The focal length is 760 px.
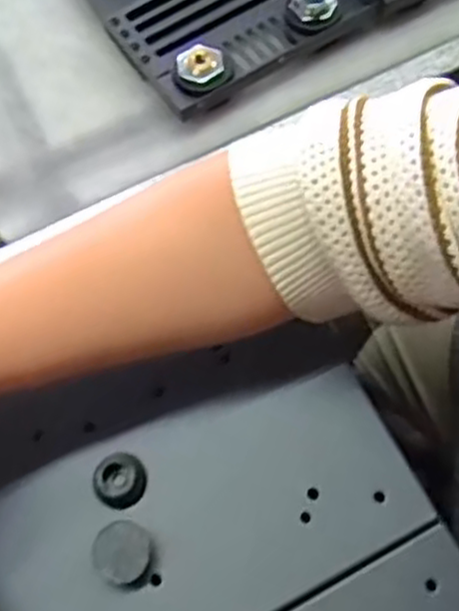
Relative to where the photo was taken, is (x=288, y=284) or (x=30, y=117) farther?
(x=30, y=117)

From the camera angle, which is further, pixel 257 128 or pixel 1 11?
pixel 1 11

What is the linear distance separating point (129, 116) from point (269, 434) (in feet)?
0.715

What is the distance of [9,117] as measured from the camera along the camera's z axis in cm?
48.1

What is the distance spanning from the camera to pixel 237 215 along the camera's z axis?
31.1 cm

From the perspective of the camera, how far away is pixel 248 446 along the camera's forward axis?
0.376 metres

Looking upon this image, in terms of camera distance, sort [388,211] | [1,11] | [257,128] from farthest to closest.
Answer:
1. [1,11]
2. [257,128]
3. [388,211]

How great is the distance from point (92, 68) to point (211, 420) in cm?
25.0

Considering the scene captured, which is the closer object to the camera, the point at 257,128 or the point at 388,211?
the point at 388,211

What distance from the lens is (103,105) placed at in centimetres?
47.4

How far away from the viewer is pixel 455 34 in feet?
1.600

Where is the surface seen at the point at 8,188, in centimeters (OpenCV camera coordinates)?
(-13.6, -7.2, 45.9)

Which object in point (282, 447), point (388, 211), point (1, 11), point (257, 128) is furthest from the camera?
point (1, 11)

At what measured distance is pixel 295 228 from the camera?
12.26 inches

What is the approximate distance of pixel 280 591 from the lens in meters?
0.353

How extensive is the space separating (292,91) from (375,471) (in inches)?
9.04

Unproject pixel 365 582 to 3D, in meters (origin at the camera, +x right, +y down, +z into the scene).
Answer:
(0.059, 0.119, 0.351)

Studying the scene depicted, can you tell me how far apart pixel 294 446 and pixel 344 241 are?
0.115 m

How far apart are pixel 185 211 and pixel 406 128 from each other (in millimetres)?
96

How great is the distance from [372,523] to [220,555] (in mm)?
71

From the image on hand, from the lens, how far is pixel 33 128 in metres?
0.475

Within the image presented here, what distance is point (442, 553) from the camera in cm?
35.4

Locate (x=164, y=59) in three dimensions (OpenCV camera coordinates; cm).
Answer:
(-4.2, -15.9, 47.2)
